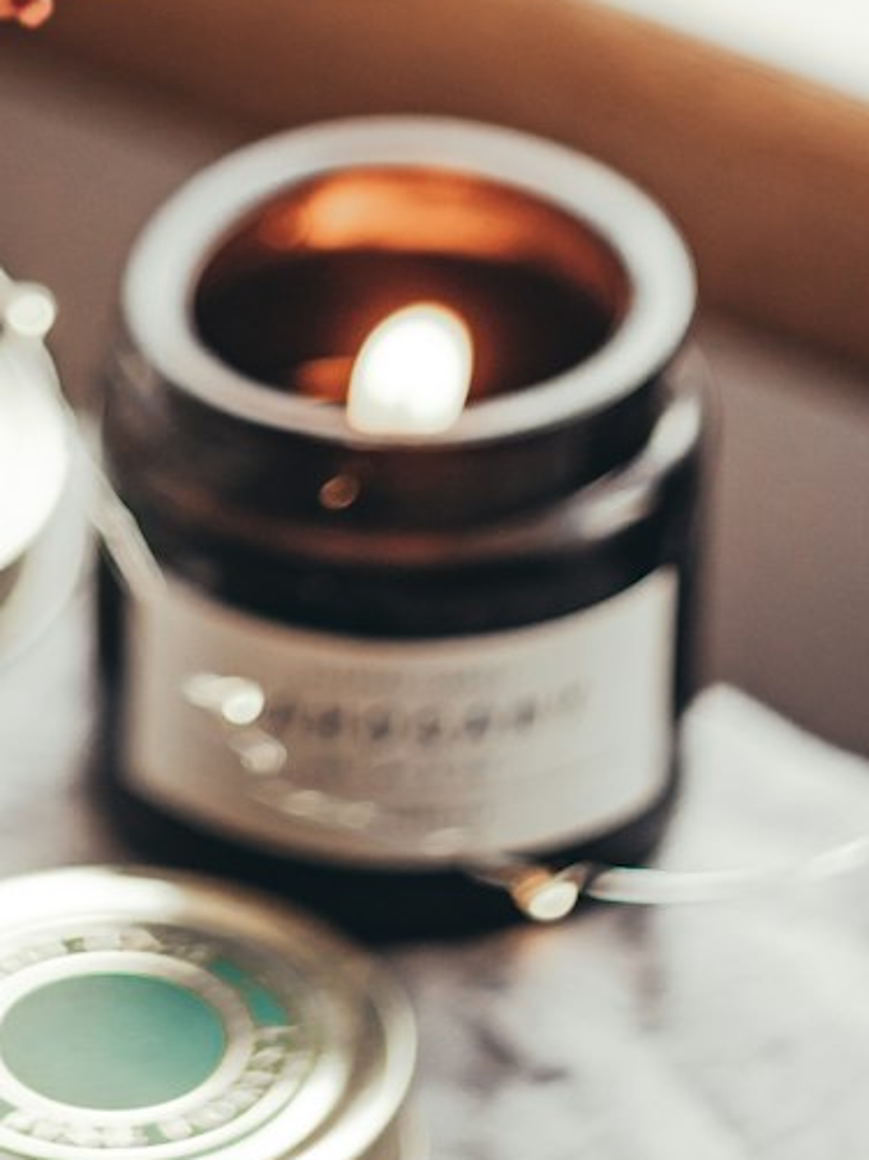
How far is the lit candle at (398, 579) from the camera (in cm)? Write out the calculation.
Edge pixels: (398, 119), (398, 937)
Physical size ≈ 9.4 cm
Size in pixels = 937 − 119 = 818 px
Focal length ≈ 8670 px
Depth = focal length × physical size / size in pixels = 8670 × 9.4 / 818 = 99.6 cm
